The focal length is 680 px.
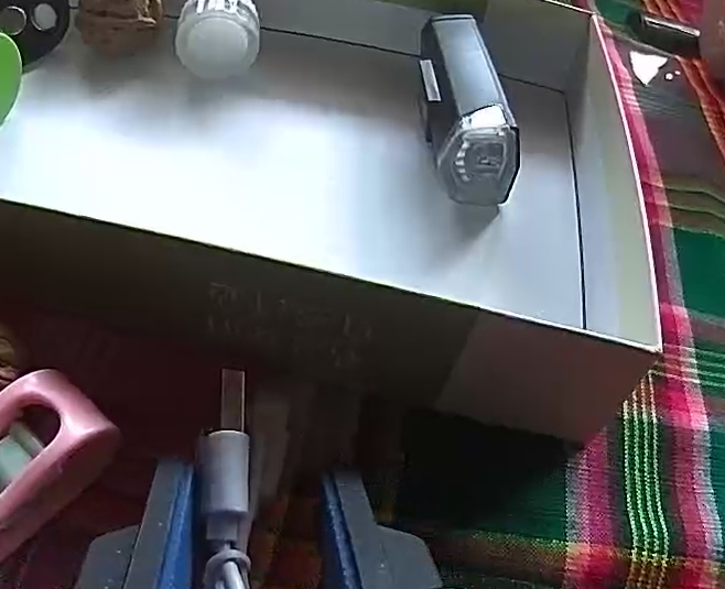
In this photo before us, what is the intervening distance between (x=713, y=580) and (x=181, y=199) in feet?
0.537

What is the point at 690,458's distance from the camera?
0.483 feet

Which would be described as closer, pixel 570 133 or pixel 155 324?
pixel 155 324

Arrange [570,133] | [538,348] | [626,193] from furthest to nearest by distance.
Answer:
[570,133] → [626,193] → [538,348]

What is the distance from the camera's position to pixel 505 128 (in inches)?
6.73

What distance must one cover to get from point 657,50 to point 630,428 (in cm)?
22.5

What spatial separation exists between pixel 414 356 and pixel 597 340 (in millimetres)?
36

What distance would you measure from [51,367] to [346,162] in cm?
10.1

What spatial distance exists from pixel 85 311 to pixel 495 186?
0.368ft

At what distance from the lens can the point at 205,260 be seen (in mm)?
123

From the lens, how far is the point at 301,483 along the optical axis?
131 mm

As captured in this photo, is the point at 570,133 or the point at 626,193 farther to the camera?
the point at 570,133

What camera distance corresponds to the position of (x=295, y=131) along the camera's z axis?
202 millimetres

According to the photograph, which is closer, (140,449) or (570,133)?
(140,449)

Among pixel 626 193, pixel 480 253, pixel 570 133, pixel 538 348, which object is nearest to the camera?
pixel 538 348

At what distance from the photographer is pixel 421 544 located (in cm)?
9.3

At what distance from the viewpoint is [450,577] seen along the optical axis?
0.401 feet

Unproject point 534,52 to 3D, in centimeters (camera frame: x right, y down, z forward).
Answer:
(6.4, -8.6, 22.8)

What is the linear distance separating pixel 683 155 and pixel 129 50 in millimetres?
206

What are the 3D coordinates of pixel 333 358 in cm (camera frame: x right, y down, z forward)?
(-0.6, 1.3, 13.8)

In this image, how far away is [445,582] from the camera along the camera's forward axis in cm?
12.1

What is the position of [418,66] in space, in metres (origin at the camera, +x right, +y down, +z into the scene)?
(0.022, -0.082, 0.235)

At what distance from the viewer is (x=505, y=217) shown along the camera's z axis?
0.621 feet
